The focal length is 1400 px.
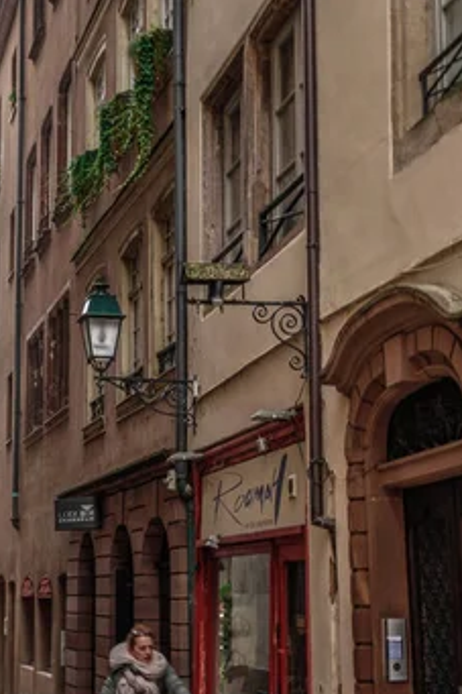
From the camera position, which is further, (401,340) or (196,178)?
(196,178)

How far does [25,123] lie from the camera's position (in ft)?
87.1

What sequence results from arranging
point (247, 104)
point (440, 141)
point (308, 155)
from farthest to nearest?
point (247, 104) → point (308, 155) → point (440, 141)

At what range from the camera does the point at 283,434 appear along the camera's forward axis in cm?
1069

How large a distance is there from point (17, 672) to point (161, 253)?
11.6m

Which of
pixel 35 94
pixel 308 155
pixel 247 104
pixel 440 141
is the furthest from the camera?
pixel 35 94

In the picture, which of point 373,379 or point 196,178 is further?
point 196,178

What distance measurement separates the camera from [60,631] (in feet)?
66.8

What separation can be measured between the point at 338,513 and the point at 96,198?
1018cm

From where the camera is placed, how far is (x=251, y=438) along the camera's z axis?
454 inches

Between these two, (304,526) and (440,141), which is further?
(304,526)

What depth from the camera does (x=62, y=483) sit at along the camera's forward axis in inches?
831

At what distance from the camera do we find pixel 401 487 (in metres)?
8.84

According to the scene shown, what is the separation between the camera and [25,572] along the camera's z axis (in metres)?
24.2

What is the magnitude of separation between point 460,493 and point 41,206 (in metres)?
17.1

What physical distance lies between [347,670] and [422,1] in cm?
428

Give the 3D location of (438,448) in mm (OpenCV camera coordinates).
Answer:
(1200, 589, 8167)

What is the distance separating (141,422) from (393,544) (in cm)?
732

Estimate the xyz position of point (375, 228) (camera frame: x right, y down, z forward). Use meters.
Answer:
(0.91, -0.74, 8.84)

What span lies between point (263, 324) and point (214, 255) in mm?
2191

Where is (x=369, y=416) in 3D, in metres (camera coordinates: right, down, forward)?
(0.89, 0.44, 9.02)

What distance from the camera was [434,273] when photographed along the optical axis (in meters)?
7.93

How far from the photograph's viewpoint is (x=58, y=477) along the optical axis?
70.7 feet
